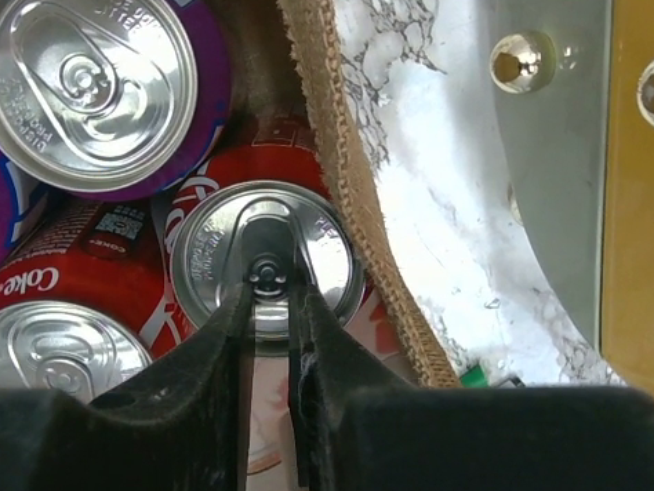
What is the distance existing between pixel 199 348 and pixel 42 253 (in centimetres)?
7.9

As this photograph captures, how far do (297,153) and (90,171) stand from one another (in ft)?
0.179

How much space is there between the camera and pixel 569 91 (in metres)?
0.190

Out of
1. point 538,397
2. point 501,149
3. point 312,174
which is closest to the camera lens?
point 538,397

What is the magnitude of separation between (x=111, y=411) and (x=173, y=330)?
90 mm

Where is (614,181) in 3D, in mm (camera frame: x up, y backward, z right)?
(21, -177, 92)

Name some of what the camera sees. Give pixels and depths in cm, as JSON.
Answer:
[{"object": "red can", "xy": [258, 229], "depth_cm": 14.4}]

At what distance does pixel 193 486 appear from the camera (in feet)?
0.176

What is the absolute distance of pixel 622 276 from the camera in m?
0.185

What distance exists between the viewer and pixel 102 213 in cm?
16.0

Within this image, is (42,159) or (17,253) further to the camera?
(17,253)

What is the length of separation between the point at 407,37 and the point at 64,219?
169mm

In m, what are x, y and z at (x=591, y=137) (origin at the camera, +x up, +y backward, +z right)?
(0.036, -0.184, 0.088)

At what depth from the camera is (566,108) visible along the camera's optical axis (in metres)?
0.194

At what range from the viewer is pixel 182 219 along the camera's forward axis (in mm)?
146

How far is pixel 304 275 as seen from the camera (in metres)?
0.144

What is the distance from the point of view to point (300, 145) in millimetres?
154

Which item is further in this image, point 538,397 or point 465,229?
point 465,229
